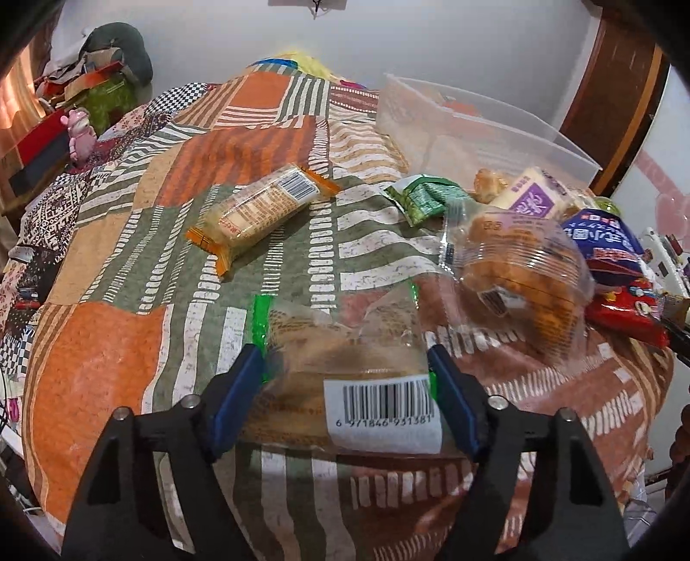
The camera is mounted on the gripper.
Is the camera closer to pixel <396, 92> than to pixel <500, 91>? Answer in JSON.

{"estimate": true}

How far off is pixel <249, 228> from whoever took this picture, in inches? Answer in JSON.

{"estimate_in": 6.2}

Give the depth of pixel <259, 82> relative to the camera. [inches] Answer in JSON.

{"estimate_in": 19.3}

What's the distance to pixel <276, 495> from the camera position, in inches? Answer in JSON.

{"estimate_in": 3.4}

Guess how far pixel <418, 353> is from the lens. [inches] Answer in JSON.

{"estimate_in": 3.7}

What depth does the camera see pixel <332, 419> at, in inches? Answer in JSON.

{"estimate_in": 3.4}

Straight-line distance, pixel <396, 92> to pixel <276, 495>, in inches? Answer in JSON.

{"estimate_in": 12.8}

